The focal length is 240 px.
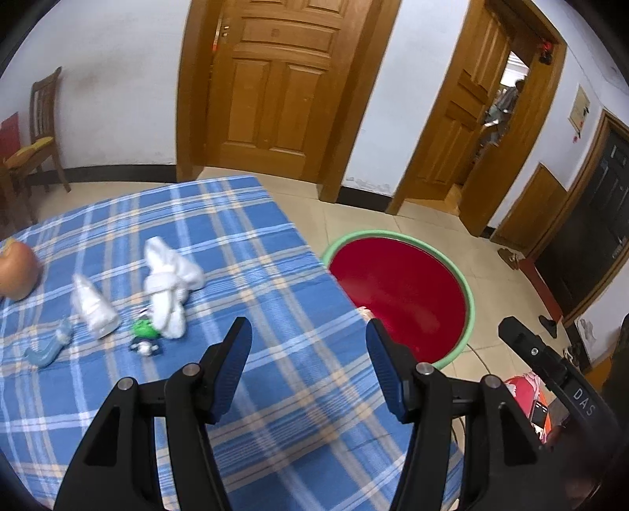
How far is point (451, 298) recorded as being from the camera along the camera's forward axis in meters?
0.352

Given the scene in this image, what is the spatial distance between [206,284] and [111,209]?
0.730 feet

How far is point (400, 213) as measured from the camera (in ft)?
5.195

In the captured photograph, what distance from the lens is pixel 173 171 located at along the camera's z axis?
1206 mm

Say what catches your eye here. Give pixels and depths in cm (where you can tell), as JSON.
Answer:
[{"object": "round orange-brown fruit", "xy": [16, 271]}, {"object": "small green wrapper", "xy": [144, 329], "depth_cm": 16.3}, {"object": "chair", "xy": [37, 130]}, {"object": "knotted white tissue", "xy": [169, 285], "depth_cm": 17.6}, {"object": "tiny black-and-white scrap", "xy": [146, 348], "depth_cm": 15.9}, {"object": "smaller white wad", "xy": [94, 307]}]

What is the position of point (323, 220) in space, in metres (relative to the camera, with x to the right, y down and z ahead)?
(0.067, -0.219, 1.317)

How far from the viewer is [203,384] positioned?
6.8 cm

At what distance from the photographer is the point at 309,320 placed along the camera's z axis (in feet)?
0.762

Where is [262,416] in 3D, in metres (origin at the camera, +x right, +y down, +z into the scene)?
(-0.038, 0.123, 0.159)

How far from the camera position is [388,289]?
1.563 feet

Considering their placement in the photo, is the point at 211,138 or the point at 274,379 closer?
the point at 274,379

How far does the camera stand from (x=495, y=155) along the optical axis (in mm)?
1430

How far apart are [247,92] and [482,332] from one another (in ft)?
6.124

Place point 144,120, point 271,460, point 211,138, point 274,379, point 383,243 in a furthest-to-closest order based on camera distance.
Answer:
point 211,138
point 144,120
point 383,243
point 274,379
point 271,460

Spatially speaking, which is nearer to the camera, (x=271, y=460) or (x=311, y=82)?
(x=271, y=460)

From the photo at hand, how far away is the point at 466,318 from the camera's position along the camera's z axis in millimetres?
296

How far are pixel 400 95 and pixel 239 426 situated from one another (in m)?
1.378

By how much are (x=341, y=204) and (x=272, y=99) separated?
77.7 centimetres
